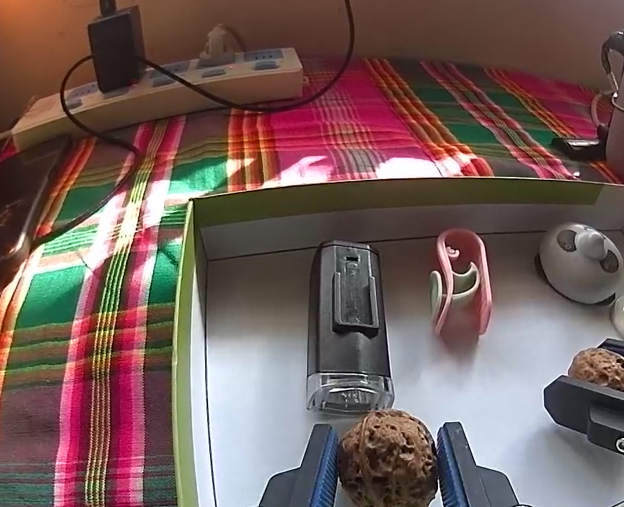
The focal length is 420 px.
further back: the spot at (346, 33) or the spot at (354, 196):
the spot at (346, 33)
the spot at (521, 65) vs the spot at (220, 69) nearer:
the spot at (220, 69)
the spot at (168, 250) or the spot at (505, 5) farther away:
the spot at (505, 5)
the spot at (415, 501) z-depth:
9.4 centimeters
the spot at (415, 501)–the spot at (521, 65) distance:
51.3 centimeters
